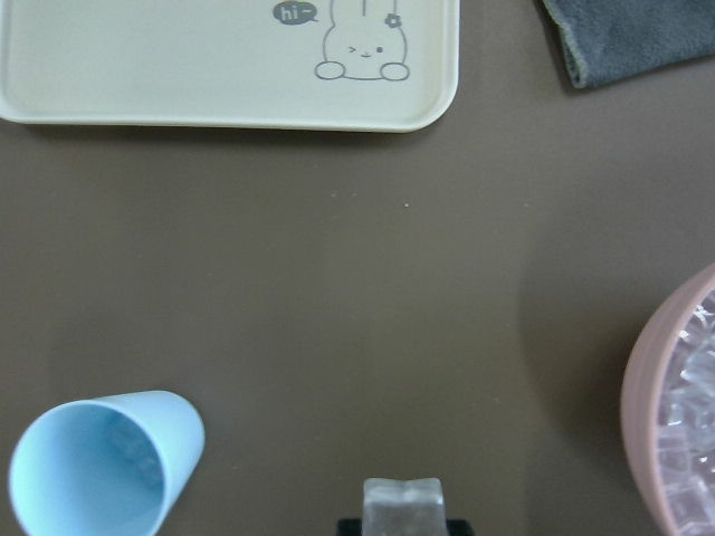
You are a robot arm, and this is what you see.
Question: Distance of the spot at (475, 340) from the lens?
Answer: 12.7 in

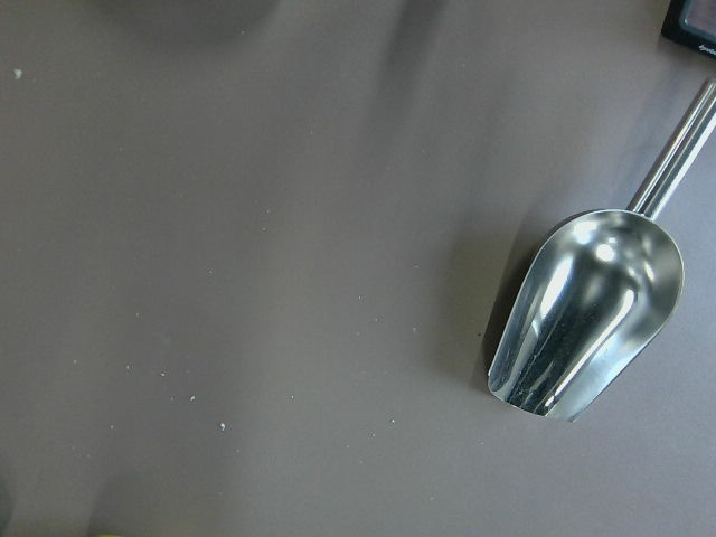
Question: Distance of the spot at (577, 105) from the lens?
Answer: 14.1 in

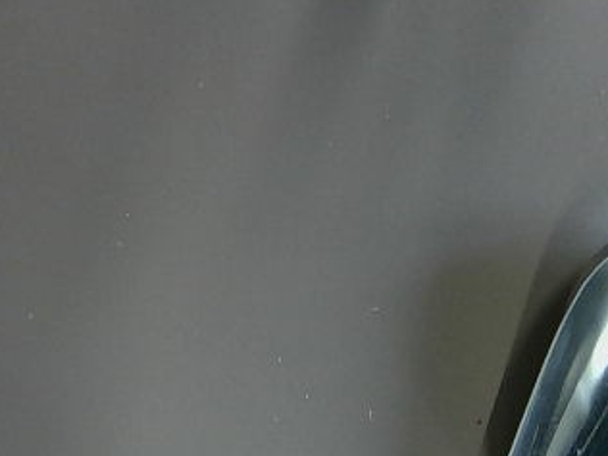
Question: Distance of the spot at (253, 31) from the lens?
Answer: 14.0 in

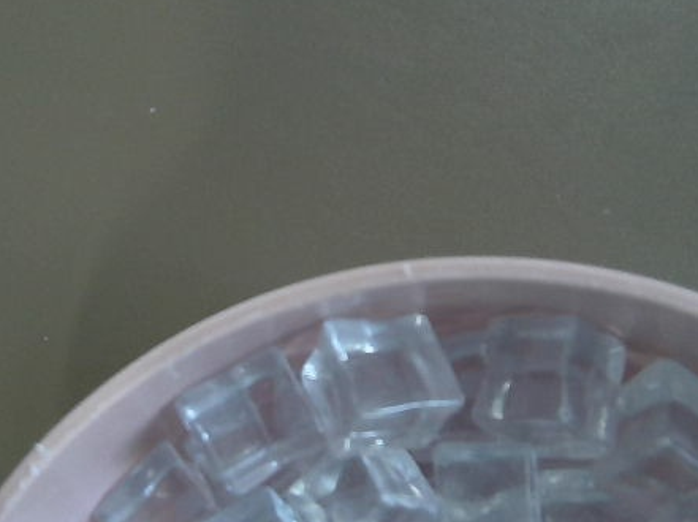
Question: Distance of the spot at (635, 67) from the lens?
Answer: 8.6 in

